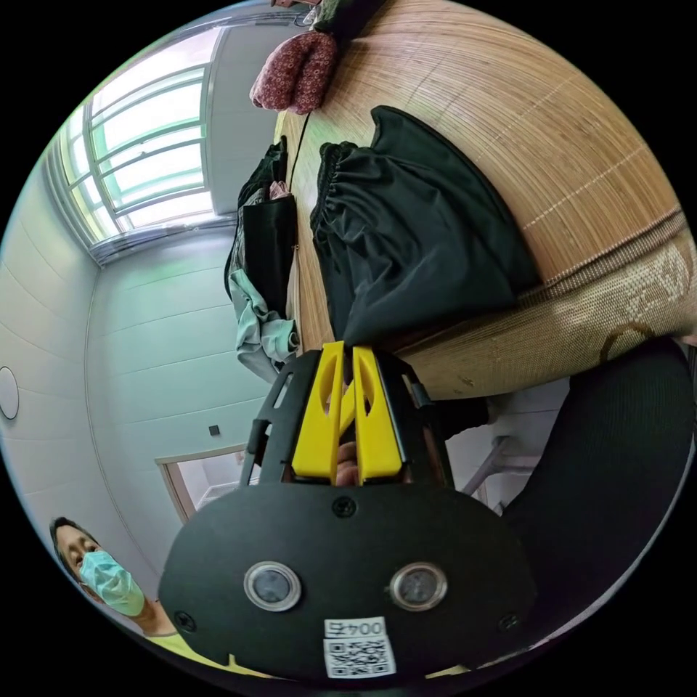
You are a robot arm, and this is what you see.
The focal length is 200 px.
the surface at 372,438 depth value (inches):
2.7
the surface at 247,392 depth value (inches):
88.1
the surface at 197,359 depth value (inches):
80.9
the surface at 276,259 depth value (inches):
29.1
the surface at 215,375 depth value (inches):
83.4
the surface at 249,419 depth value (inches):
85.7
